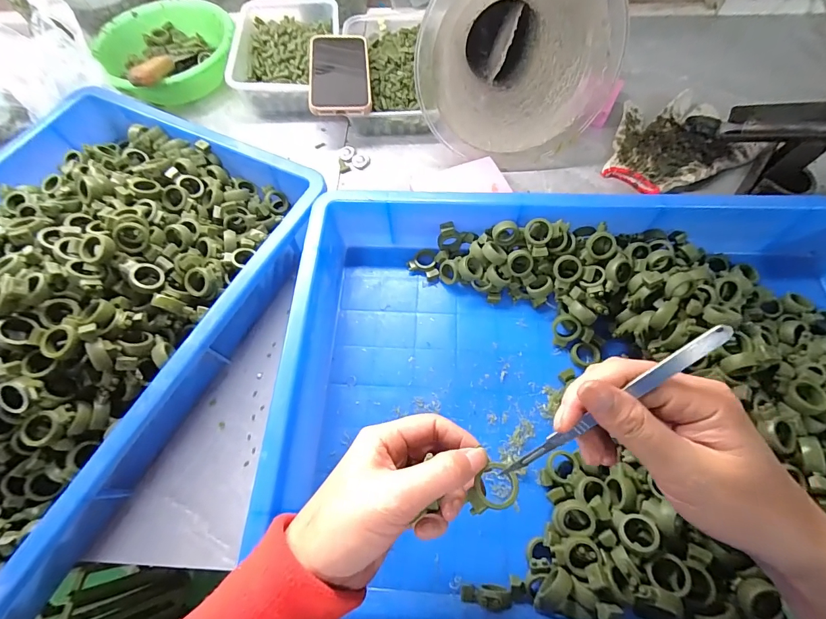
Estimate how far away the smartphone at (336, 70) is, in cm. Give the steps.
Edges: (340, 35), (339, 115)
Real size parallel to the image plane ≈ 10.7 cm
Apparent size = sqrt((340 - 339)^2 + (115 - 35)^2) = 80 px
Focal length ≈ 380 px
Depth = focal length * real size / apparent size = 380 * 10.7 / 80 = 50.8 cm
